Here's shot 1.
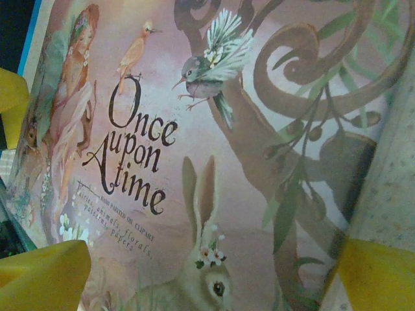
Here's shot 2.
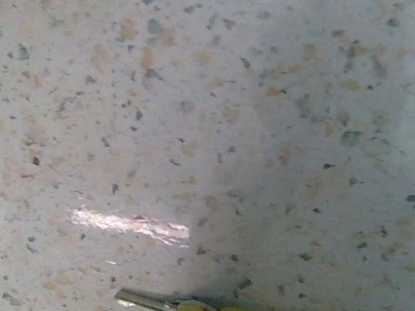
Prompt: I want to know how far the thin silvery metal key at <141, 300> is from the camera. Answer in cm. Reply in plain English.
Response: 9.9 centimetres, roughly.

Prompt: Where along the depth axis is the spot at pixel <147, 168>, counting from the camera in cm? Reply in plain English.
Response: The camera is 9.0 centimetres from the spot at pixel <147, 168>.

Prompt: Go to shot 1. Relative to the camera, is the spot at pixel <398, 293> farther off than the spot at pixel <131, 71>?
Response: No.

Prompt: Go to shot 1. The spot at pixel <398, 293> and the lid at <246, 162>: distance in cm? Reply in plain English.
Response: Around 5.4 centimetres, point to point.

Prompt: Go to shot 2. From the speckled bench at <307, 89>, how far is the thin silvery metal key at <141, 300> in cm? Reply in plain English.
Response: Somewhere around 6.5 centimetres.

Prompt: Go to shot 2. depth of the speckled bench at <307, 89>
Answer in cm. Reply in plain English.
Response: That's 7.8 centimetres.

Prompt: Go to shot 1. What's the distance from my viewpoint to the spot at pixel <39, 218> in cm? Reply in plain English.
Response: The camera is 17.3 centimetres from the spot at pixel <39, 218>.

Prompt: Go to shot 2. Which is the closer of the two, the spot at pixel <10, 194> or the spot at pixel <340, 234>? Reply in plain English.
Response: Going with the spot at pixel <340, 234>.

